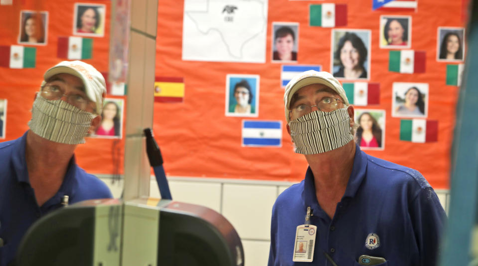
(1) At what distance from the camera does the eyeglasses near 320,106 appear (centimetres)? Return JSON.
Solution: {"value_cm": 174}
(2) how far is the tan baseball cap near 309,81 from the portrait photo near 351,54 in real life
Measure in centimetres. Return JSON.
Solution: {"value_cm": 101}
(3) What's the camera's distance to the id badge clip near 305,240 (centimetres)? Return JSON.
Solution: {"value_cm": 167}
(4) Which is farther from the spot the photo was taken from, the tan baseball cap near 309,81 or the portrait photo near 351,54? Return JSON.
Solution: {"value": "portrait photo"}
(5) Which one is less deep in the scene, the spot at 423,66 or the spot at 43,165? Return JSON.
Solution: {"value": "spot at 43,165"}
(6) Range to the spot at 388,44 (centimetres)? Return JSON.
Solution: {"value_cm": 269}
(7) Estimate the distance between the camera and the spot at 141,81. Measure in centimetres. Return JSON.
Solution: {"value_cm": 115}
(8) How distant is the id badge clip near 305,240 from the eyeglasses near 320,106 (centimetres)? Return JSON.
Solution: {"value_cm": 34}
